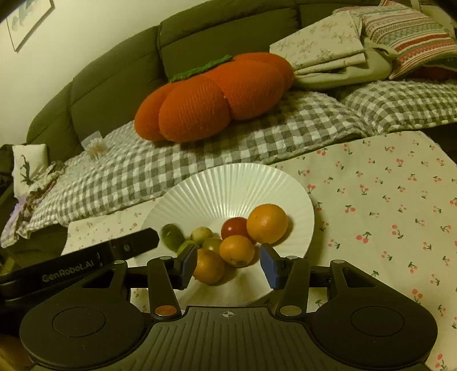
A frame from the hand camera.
Which is the smaller physical object here, the small orange at pixel (236, 250) or the big orange pumpkin cushion at pixel (211, 96)?
[A] the small orange
[B] the big orange pumpkin cushion
Answer:
A
Is the red fruit at pixel (235, 227) down or up from the big orange pumpkin cushion at pixel (211, 96) as it appears in the image?
[A] down
[B] up
Answer:
A
Which way, closer to the camera or farther from it, must the white ribbed plate at pixel (228, 185) be carried to arrive at the small orange at pixel (236, 250)?
[A] farther
[B] closer
Answer:
B
In the image, is the big orange pumpkin cushion at pixel (211, 96) up or down from the white ribbed plate at pixel (228, 185)?
[A] down
[B] up
Answer:
B
The spot occupied by the red fruit at pixel (235, 227) is where the small orange at pixel (236, 250) needs to end up; what move in the camera's left/right, up/down and forward/back directions gets it there? Measure in millimetres.
Answer:
1 mm left, 19 mm up, 26 mm forward
Suppose the small orange at pixel (236, 250) doesn't move. Would the big orange pumpkin cushion at pixel (211, 96) have to travel farther from the camera or closer to the camera to reach it?
[A] closer
[B] farther
Answer:
A
